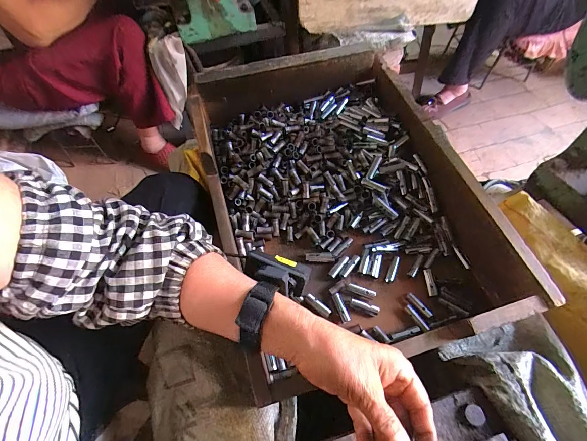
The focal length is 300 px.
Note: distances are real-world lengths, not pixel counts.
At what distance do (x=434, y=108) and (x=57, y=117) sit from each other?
4.349ft

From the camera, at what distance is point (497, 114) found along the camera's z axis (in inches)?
49.24

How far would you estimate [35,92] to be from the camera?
2.722 feet

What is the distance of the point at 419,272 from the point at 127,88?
98.0 centimetres

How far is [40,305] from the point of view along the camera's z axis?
0.235 meters

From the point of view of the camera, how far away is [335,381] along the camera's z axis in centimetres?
24.7

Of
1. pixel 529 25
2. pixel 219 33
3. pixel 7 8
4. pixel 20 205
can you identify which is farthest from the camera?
pixel 529 25

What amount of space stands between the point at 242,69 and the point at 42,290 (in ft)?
1.286

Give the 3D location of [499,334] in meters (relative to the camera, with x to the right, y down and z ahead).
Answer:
(0.265, 0.146, 0.386)

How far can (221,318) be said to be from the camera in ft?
0.948

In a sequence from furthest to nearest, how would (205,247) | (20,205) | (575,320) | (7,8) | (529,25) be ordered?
(529,25)
(7,8)
(575,320)
(205,247)
(20,205)

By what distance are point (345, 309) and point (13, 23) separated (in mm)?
933

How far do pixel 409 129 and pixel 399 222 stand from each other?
14.6 cm

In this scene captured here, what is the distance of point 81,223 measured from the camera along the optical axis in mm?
250

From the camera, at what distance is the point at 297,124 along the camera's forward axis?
476mm

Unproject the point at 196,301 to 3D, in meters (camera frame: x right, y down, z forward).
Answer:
(-0.093, 0.078, 0.288)

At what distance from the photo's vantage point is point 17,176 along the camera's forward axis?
0.247 m

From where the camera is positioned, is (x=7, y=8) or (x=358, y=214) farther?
(x=7, y=8)

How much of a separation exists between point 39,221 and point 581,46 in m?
0.586

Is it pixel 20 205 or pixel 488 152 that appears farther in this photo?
pixel 488 152

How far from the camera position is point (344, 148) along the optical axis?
0.464 m

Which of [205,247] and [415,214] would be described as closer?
[205,247]

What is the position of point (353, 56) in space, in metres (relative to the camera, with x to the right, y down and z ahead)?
(0.100, -0.270, 0.495)
